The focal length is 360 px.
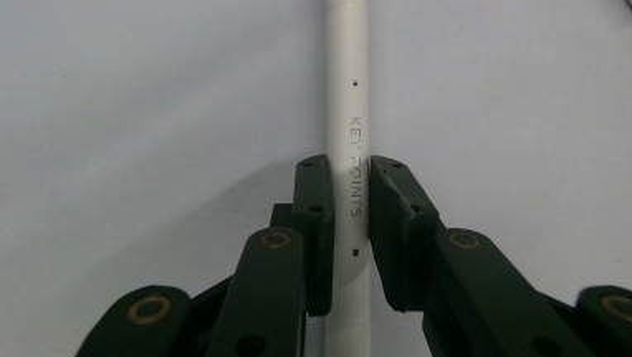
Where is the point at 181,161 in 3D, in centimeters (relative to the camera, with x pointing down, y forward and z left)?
(-0.5, 11.0, 4.1)

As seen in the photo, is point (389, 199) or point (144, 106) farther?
point (144, 106)

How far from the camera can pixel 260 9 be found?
0.384 ft

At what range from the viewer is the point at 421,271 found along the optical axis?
74mm

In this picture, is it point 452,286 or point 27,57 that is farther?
point 27,57

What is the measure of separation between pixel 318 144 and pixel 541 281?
85 mm

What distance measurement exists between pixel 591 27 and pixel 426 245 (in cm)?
11.6

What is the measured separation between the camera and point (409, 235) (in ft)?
0.23

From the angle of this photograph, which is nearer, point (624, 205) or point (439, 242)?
point (439, 242)

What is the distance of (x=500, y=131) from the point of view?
0.12 m

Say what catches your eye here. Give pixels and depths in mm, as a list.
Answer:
- slim white pen (349, 85): 91 mm

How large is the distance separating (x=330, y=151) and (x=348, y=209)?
0.02m

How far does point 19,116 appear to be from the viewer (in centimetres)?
10.7

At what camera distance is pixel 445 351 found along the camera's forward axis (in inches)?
2.61

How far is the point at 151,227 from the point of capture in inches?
4.20

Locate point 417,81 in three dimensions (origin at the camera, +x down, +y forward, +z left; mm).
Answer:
(-32, 119, -34)

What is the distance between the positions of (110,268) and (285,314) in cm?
7.6

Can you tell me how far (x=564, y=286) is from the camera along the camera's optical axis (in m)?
0.12
